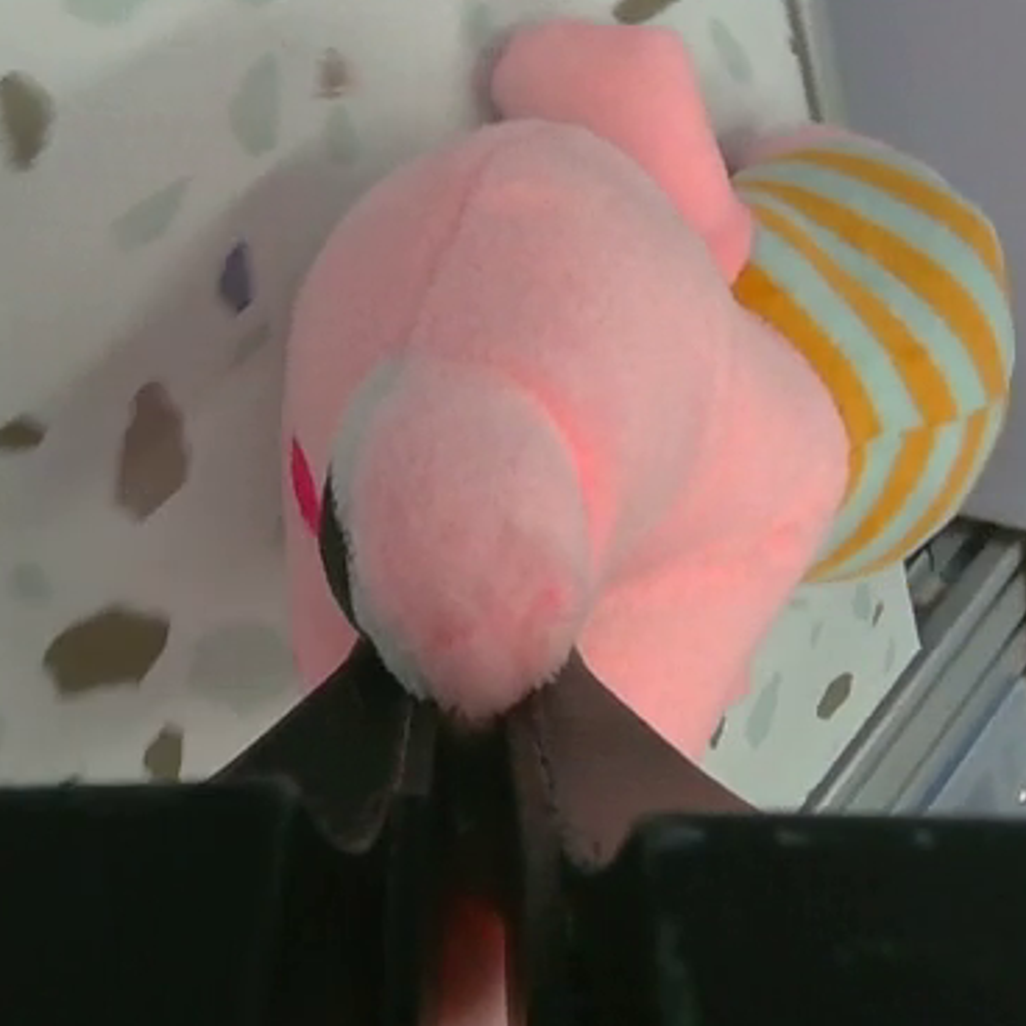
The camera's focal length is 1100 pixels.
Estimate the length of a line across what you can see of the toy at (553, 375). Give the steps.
Physical size ~ 8.5 cm
Opposite edges: (362, 199), (787, 590)
Size in pixels = sqrt((787 - 362)**2 + (590 - 199)**2) = 577 px
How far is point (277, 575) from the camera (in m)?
0.202
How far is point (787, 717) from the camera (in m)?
0.340
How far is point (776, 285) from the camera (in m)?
0.185
